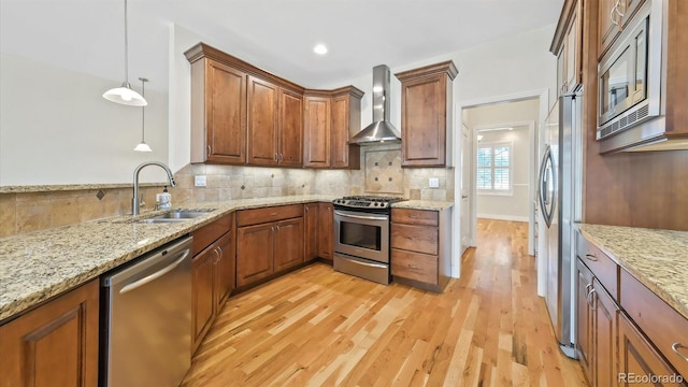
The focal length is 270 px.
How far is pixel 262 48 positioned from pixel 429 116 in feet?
6.90

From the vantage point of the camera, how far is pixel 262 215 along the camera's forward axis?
9.20 ft

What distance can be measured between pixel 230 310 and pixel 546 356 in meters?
2.39

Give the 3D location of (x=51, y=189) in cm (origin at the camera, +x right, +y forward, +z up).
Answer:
(-158, 144, 2)

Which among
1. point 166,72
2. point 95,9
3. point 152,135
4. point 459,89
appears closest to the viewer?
point 95,9

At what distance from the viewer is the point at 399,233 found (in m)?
2.87

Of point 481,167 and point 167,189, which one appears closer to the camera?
point 167,189

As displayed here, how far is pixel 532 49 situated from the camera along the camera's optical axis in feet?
8.98

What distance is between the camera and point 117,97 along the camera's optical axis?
1.84m

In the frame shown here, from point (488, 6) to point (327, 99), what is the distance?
2.08 m

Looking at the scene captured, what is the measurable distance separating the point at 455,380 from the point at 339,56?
11.1 ft

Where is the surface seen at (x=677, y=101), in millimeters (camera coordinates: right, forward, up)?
(1291, 1033, 355)

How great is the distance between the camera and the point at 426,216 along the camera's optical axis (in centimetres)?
272

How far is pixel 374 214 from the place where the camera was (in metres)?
2.95

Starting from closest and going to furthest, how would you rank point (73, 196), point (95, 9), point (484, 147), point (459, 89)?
point (73, 196) → point (95, 9) → point (459, 89) → point (484, 147)

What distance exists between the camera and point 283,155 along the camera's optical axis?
3.48 metres

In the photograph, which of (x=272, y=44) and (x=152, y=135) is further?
(x=152, y=135)

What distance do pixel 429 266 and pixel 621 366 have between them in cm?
172

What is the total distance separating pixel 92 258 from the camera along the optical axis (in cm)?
95

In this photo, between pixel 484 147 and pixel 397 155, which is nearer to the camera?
pixel 397 155

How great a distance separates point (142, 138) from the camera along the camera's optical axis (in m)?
4.48

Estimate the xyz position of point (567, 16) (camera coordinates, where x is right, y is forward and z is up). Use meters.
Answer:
(1.67, 2.00, 1.32)

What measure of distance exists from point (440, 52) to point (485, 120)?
8.88 feet
